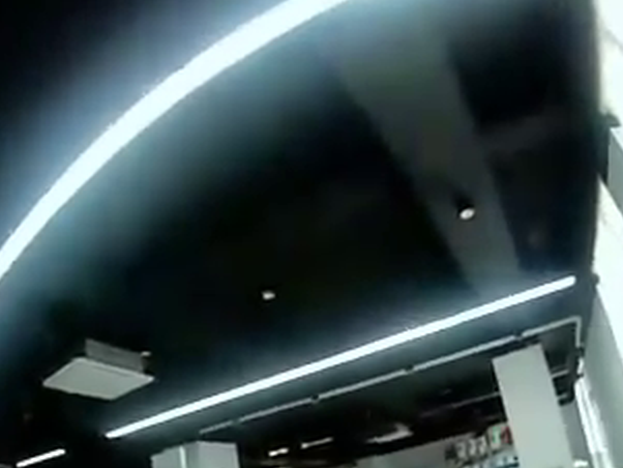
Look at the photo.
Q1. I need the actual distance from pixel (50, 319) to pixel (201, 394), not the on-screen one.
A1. 196 cm

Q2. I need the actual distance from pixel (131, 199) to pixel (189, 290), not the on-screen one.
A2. 98 cm

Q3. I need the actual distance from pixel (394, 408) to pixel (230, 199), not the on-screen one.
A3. 314 cm

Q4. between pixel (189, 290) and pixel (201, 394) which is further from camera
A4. pixel (201, 394)

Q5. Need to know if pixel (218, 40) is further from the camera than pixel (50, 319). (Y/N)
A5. N

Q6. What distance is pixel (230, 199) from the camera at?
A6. 268 cm

